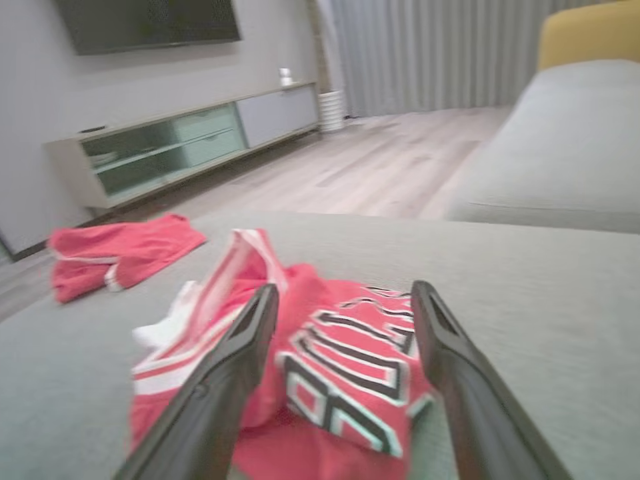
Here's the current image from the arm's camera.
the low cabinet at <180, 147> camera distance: 208.9 centimeters
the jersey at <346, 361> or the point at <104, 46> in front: The jersey at <346, 361>
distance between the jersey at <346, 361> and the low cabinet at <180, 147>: 220.4 centimeters
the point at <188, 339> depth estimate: 22.8 centimeters
